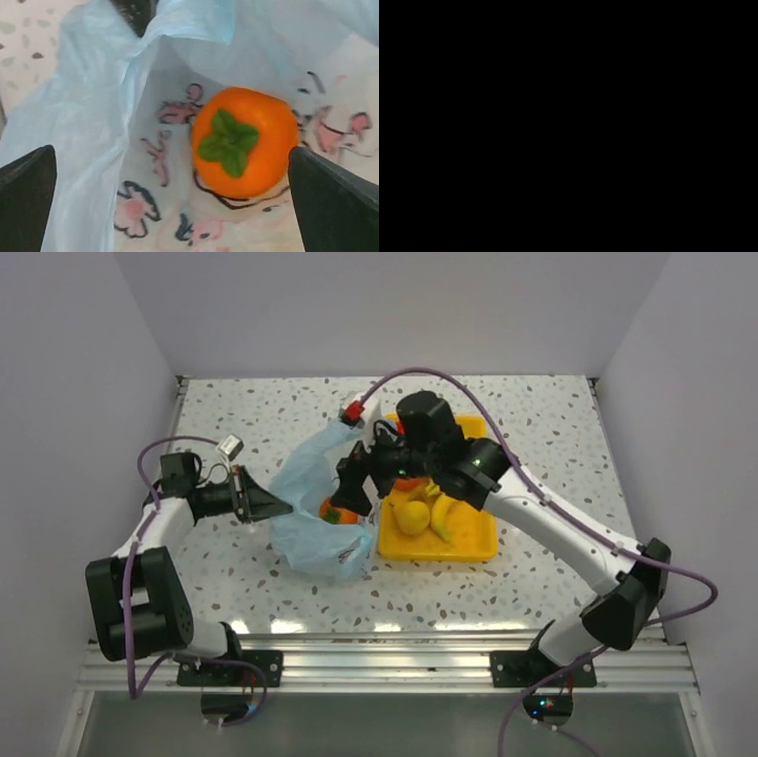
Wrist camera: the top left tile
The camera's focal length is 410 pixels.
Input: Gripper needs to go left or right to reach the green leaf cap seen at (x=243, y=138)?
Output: Right
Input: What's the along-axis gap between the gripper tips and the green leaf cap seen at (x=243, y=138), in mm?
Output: 93mm
